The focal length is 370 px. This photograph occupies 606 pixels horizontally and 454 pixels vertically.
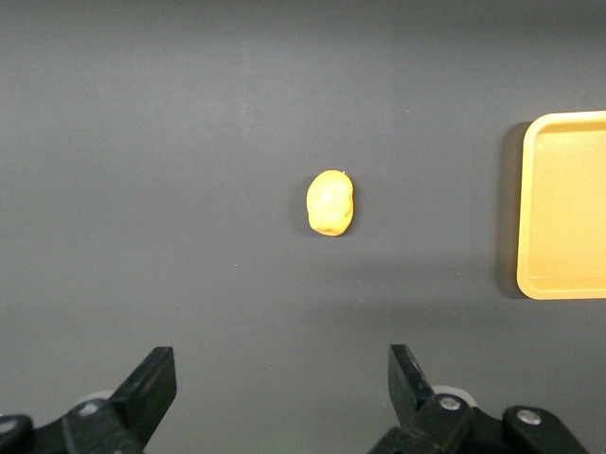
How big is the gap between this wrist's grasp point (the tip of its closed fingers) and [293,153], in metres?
0.42

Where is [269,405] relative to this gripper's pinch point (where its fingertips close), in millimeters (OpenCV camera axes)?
(-51, 232, 452)

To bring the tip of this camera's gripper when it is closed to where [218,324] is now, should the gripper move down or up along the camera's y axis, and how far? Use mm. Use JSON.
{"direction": "down", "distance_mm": 90}

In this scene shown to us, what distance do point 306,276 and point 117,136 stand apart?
358 millimetres

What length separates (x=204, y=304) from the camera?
0.59 meters

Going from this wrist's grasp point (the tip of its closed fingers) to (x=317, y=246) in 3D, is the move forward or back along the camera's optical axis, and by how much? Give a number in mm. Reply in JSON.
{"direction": "forward", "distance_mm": 402}

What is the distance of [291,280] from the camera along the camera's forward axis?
57.7 cm

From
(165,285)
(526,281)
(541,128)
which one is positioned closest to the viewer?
(541,128)

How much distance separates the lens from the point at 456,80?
1.689 feet

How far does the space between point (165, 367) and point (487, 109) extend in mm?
541

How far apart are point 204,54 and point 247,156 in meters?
0.16

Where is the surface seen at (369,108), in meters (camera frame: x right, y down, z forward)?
(0.092, -0.177, 0.528)

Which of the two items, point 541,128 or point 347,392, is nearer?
point 541,128

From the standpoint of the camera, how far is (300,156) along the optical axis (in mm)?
544

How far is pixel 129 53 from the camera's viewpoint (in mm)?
530

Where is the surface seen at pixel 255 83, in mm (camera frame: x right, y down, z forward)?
(-73, -213, 529)

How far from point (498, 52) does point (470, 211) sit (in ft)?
0.73

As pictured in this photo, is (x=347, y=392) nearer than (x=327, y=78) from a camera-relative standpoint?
No

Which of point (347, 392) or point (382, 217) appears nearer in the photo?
point (382, 217)

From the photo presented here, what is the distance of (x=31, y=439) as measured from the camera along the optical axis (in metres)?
0.10

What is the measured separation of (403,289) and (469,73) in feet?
1.08

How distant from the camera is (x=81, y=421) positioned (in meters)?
0.10

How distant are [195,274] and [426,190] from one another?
0.38 metres

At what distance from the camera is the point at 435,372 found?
591 millimetres

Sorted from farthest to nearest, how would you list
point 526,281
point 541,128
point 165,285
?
point 165,285
point 526,281
point 541,128

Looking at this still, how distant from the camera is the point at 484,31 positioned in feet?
1.65

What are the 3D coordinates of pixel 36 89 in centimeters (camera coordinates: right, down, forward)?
(-40.4, -21.3, 54.6)
